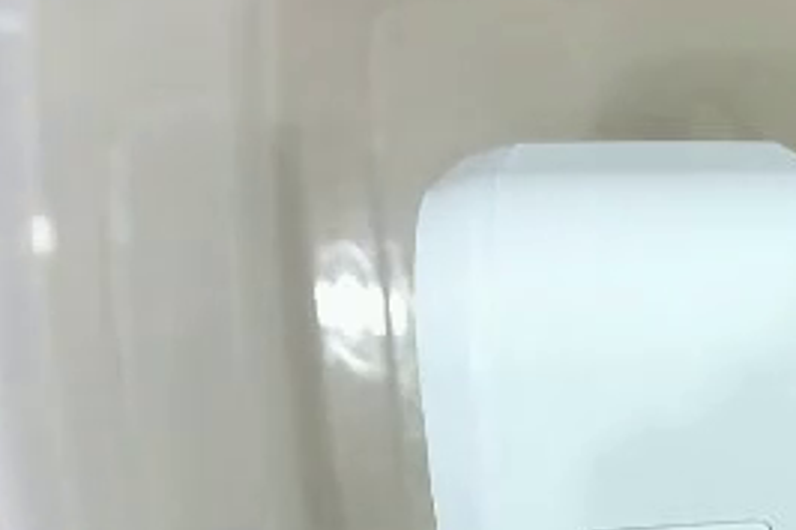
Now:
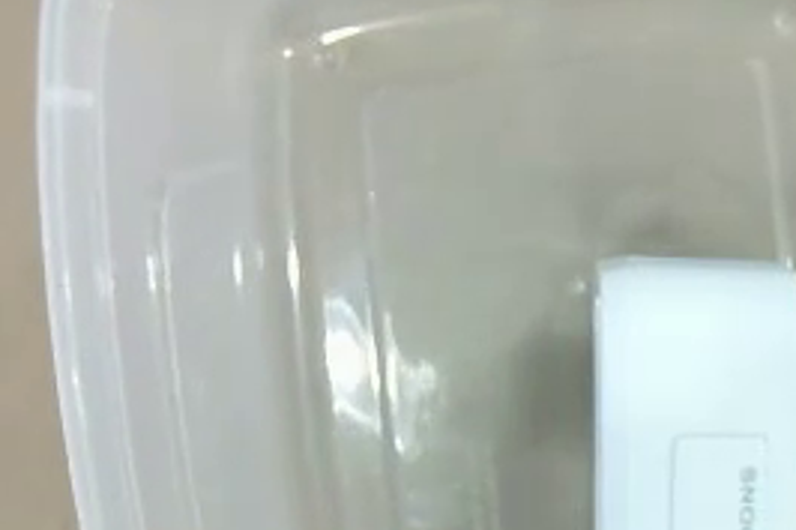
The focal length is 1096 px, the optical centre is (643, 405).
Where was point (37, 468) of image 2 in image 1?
out of view
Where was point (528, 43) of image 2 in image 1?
out of view
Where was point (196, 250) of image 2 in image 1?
[164, 207]
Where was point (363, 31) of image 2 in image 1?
out of view
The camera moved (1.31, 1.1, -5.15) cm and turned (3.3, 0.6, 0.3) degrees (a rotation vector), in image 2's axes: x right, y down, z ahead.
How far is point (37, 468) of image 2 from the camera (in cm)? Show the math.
Match in image 1: out of view, so can't triangulate
Estimated depth ≈ 31.1 cm
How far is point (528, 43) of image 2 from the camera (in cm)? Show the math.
Match in image 1: out of view, so can't triangulate
Estimated depth ≈ 29.2 cm
